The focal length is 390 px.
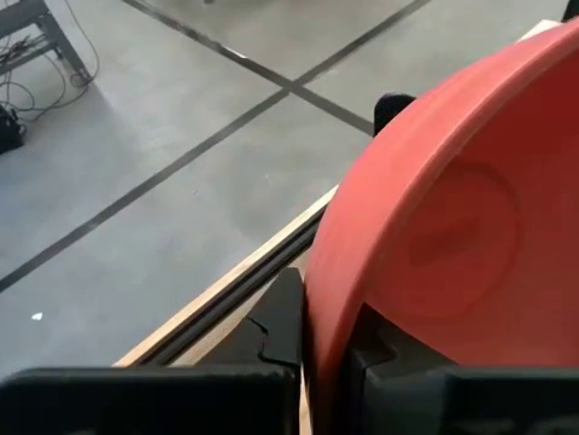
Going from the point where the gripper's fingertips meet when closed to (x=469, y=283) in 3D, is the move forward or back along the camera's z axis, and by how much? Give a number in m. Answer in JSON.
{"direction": "forward", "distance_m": 0.030}

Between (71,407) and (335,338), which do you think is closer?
(71,407)

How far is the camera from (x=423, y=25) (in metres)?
2.27

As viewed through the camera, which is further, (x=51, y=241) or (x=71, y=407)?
(x=51, y=241)

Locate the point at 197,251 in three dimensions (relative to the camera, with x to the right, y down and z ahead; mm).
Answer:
(-384, 143, 1608)

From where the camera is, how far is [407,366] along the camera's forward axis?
0.06 meters

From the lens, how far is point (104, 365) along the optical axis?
4.532ft

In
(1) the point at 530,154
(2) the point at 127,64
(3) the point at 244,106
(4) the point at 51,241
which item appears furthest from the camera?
(2) the point at 127,64

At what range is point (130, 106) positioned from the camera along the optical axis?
2.40 meters

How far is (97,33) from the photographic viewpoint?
308.1cm

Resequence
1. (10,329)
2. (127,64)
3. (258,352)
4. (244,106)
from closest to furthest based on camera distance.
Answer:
(258,352) < (10,329) < (244,106) < (127,64)

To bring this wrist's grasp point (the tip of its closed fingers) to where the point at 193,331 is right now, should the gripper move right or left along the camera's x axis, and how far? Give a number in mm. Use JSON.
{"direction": "left", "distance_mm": 108}

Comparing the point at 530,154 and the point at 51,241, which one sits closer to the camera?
the point at 530,154

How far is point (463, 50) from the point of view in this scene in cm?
206.3

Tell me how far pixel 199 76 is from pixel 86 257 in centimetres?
133.3

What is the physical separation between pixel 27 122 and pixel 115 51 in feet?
2.73

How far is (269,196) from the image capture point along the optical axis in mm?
1715

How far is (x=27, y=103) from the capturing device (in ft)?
8.36

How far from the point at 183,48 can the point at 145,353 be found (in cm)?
269.8

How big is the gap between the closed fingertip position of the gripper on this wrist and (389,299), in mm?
34

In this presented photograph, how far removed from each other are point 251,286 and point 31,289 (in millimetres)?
1665

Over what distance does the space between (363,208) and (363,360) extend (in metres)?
0.03

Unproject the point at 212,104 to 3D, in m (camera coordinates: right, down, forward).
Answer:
(-0.441, -0.646, 2.227)

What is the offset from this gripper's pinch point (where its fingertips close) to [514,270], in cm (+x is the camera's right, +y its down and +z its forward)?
(7.5, -0.1, 3.3)

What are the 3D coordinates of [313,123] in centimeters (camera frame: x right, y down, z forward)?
(11.4, -46.2, 194.4)

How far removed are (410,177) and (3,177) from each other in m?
2.76

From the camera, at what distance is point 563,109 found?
0.387 feet
